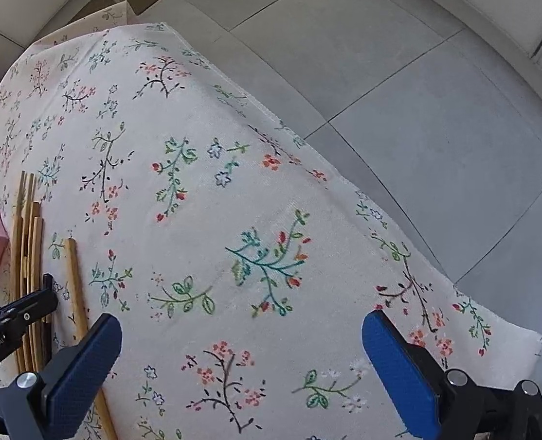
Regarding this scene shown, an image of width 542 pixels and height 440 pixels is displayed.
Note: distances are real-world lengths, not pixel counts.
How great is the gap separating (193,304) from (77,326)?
0.103 m

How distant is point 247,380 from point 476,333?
0.468 ft

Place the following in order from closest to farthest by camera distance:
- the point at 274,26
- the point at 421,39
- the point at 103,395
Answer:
the point at 103,395
the point at 421,39
the point at 274,26

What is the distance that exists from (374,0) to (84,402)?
0.686 metres

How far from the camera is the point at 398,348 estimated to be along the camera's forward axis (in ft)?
0.274

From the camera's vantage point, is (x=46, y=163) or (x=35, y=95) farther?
(x=35, y=95)

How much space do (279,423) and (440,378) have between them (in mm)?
105

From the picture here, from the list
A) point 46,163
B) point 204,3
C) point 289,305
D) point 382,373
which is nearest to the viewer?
point 382,373

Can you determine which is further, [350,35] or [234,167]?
[350,35]

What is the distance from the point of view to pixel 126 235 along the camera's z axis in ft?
0.594

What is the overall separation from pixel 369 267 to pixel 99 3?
1146 millimetres

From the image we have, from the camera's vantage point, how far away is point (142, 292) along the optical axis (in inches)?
6.73

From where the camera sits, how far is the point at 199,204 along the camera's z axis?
0.170m

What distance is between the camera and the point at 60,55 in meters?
0.248

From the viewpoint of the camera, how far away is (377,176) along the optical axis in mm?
409

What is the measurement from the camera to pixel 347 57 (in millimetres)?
449

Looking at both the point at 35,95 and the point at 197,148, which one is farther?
the point at 35,95

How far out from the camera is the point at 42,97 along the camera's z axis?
254 millimetres

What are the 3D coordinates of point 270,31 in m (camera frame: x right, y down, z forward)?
(0.008, -0.362, 0.496)

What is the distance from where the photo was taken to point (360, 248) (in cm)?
14.5

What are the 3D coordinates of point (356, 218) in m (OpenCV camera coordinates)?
(0.050, -0.001, 0.170)

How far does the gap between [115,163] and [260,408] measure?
18.9 centimetres

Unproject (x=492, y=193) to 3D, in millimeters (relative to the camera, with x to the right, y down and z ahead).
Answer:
(333, -44, 358)
